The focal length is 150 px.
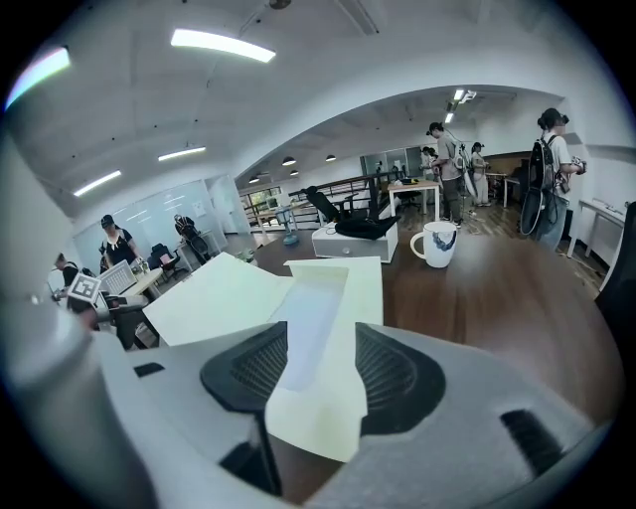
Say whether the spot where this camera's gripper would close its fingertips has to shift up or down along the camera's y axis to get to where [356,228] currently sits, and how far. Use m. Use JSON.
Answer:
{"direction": "up", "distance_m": 0.114}

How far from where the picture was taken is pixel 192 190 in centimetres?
360.7

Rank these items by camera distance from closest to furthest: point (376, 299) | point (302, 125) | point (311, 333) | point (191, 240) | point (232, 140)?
point (376, 299), point (311, 333), point (302, 125), point (191, 240), point (232, 140)

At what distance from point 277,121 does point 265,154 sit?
0.872m

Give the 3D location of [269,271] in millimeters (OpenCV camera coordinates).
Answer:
(-170, 74, 491)

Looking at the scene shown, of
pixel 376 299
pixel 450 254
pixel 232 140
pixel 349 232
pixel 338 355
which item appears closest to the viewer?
pixel 338 355

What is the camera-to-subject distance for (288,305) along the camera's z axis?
1.020 ft

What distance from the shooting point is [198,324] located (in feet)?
0.834

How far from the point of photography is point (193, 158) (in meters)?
3.320

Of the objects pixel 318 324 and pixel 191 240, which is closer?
pixel 318 324

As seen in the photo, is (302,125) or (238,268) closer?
(238,268)

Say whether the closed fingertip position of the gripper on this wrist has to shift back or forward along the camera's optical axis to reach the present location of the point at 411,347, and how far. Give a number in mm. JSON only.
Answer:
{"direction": "back", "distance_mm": 45}

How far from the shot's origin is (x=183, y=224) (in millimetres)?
2741

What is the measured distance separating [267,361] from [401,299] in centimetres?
25.8

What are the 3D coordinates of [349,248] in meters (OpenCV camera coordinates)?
(0.083, -0.006, 0.415)

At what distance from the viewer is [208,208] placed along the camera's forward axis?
159.42 inches

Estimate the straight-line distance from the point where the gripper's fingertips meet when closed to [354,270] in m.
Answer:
0.191

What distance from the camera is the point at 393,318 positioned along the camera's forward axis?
0.739ft

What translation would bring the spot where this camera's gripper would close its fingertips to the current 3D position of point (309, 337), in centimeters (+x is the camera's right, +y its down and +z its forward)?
(-1.0, 9.3, 12.3)

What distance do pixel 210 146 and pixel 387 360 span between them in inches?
234.69

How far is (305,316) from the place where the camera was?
0.895ft

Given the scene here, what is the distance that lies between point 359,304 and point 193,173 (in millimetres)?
5617

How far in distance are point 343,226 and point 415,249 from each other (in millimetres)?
228

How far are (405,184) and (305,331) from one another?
260.8 cm

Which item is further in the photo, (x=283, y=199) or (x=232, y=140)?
(x=232, y=140)

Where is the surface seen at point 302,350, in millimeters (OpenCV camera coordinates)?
(-27, 159, 210)

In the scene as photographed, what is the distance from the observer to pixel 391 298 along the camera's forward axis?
26.5cm
